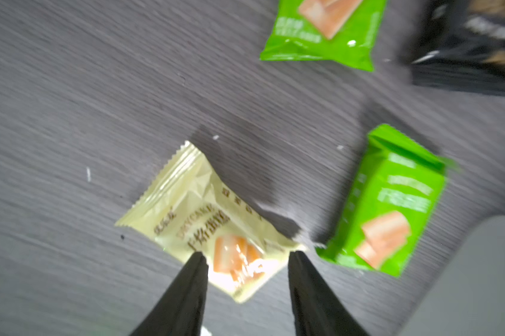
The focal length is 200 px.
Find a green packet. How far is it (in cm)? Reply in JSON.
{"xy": [399, 183], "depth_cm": 10.6}
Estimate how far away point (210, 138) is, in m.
0.10
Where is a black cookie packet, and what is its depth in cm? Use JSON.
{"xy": [470, 51], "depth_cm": 9.1}
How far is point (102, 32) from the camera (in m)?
0.09
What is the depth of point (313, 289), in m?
0.07
